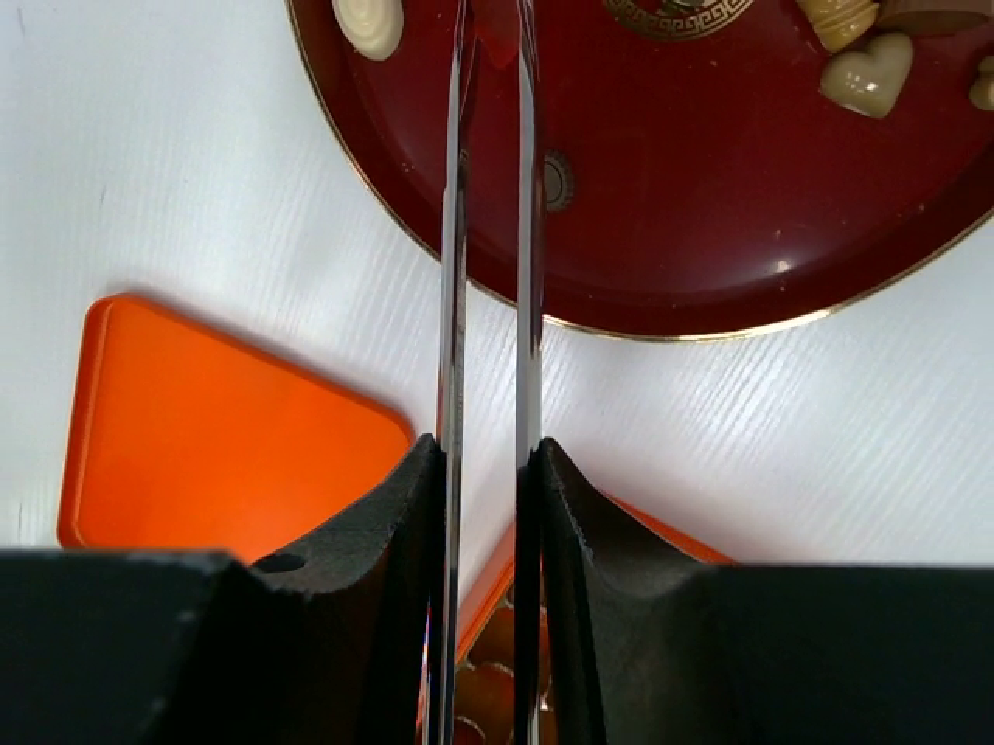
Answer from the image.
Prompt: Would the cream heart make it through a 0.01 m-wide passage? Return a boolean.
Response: false

